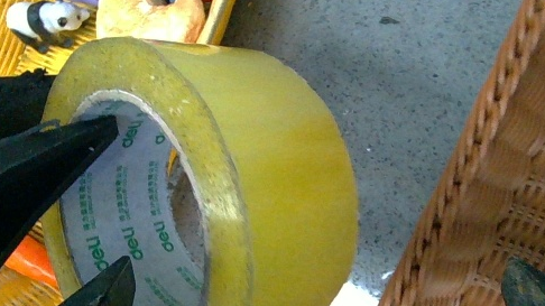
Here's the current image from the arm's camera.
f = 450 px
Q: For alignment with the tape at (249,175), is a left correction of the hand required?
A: yes
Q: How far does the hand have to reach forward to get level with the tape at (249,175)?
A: 1.4 cm
